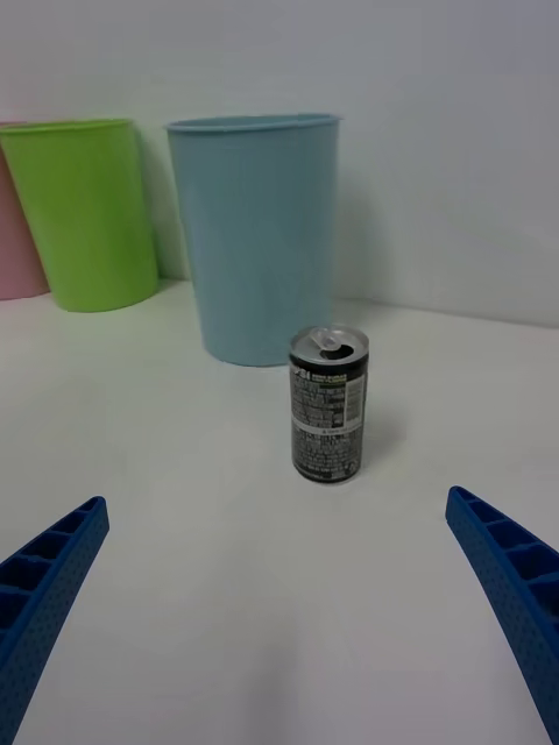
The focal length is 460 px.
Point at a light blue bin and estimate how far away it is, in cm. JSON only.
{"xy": [255, 234], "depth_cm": 40.1}
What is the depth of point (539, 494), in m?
0.312
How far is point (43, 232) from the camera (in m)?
0.569
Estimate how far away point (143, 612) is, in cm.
25.3
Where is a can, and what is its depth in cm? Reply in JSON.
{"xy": [330, 404], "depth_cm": 28.7}
